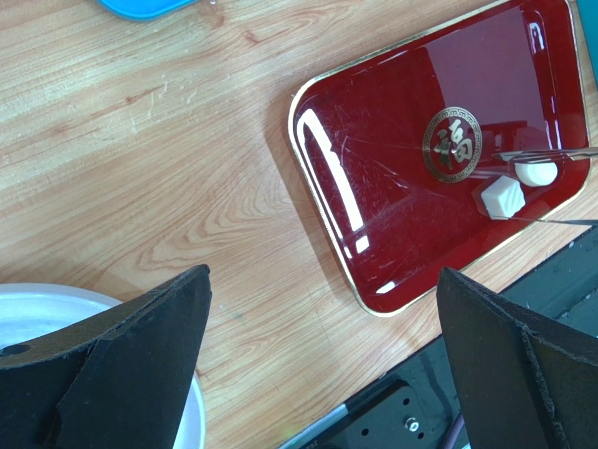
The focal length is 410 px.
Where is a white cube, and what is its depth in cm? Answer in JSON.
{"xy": [503, 197], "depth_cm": 30.7}
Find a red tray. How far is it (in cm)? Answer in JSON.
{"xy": [484, 72], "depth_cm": 29.7}
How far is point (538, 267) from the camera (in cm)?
36.8
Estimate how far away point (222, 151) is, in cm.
23.8
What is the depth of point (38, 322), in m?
0.206
